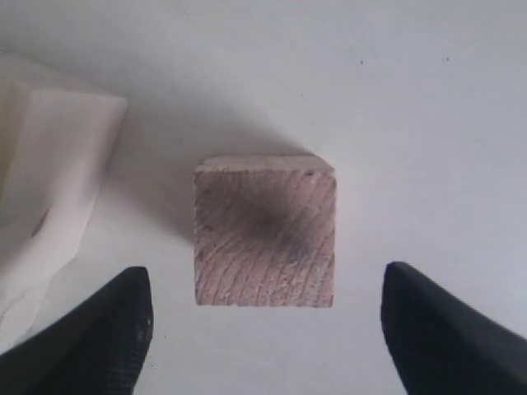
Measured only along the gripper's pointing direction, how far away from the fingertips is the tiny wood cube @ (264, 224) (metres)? 0.026
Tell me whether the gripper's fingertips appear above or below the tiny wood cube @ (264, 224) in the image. below
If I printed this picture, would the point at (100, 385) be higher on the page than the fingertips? no
